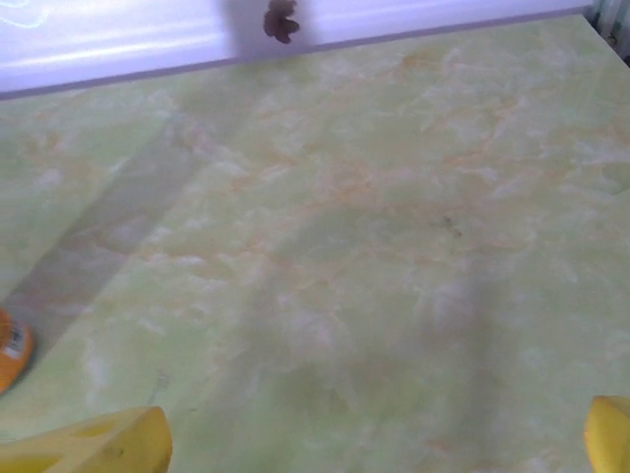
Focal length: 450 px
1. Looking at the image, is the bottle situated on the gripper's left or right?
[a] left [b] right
[a] left
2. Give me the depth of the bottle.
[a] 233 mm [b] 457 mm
[a] 233 mm
